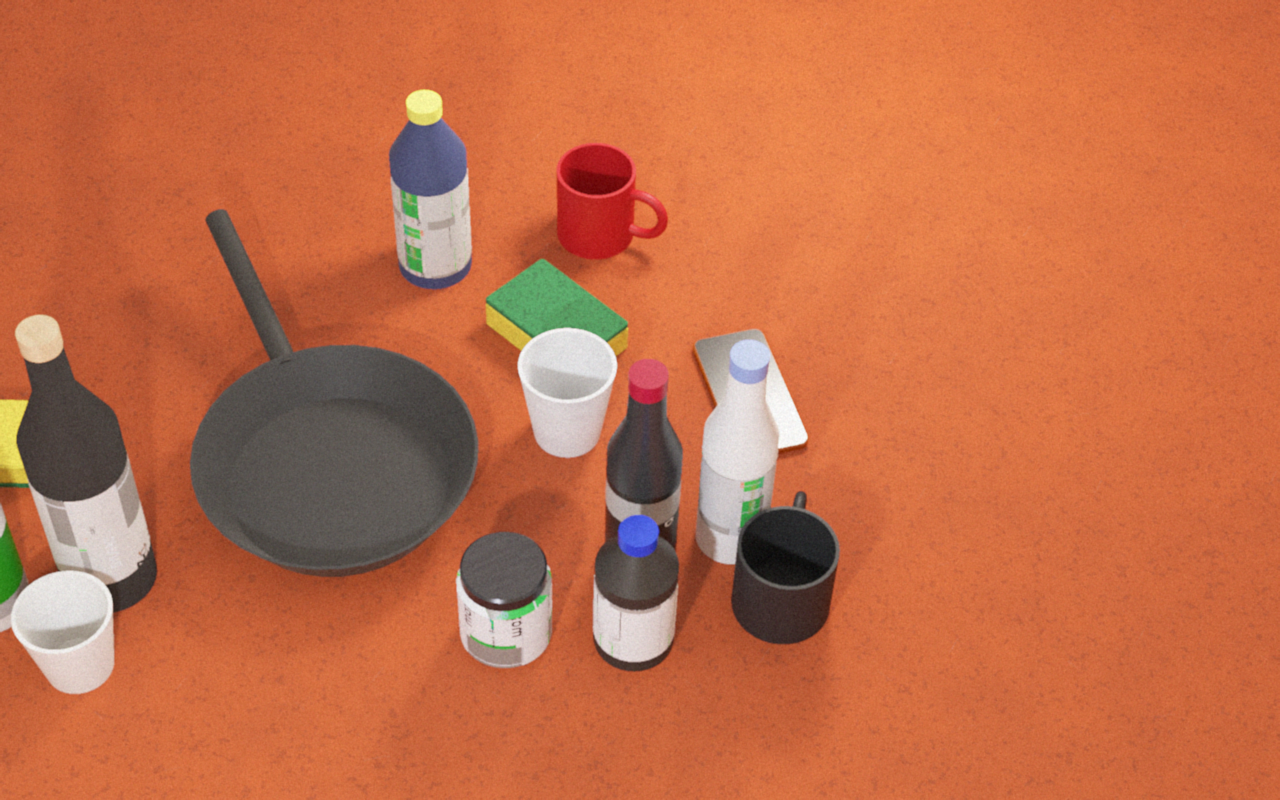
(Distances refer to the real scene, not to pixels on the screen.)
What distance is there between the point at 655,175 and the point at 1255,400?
0.604 m

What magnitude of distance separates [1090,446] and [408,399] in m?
0.600

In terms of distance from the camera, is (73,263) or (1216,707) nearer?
(1216,707)

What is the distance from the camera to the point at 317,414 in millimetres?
1773

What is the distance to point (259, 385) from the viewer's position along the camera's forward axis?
69.08 inches

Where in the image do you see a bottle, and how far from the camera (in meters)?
(81, 472), 1.502 meters

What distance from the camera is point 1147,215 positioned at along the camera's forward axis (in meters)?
1.967

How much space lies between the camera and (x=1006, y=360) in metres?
1.842

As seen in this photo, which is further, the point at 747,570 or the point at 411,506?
the point at 411,506

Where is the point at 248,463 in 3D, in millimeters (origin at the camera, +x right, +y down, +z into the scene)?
(-336, 54, 1737)

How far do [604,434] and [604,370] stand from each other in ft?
0.222

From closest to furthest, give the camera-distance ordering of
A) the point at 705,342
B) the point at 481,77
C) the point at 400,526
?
the point at 400,526
the point at 705,342
the point at 481,77

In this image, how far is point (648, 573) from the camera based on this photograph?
1.536 meters

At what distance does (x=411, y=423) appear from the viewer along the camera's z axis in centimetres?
177.0

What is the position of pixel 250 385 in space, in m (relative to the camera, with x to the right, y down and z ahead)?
(-0.336, -0.013, 1.749)

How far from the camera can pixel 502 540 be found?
158.1cm

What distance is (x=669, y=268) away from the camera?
74.96 inches

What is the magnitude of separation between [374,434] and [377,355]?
2.74 inches
